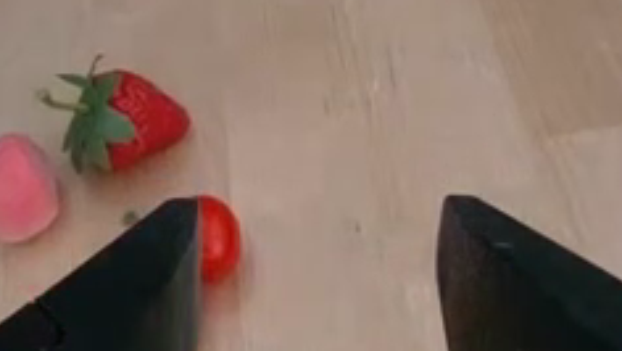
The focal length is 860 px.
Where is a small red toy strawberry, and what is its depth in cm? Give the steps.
Location: (130, 122)
Edges: (93, 66), (139, 159)
Apparent size = sqrt((139 - 93)^2 + (159 - 66)^2) = 104 px
True size ≈ 3.4 cm
Distance from the camera = focal length * true size / apparent size = 860 * 3.4 / 104 = 28.1 cm
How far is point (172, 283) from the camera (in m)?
0.082
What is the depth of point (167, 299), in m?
0.080
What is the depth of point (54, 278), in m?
0.259
